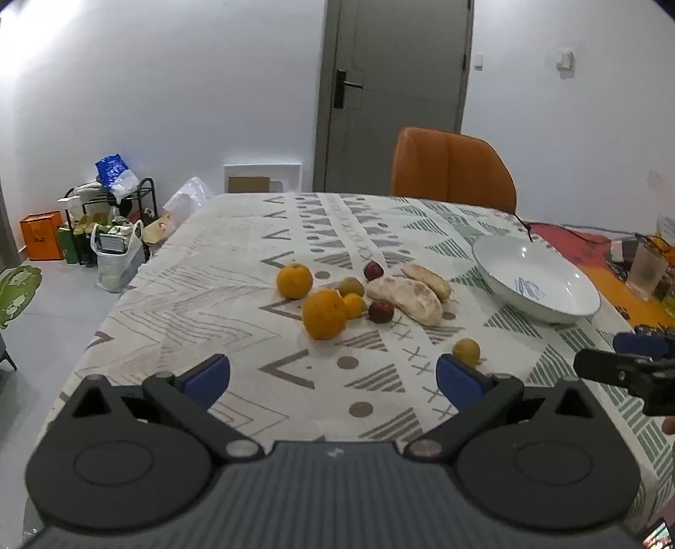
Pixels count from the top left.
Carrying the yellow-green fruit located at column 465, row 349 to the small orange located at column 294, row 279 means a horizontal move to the left in the frame.
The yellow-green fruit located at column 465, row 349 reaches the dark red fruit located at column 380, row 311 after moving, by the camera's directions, 0.069m left, 0.030m up and 0.049m forward.
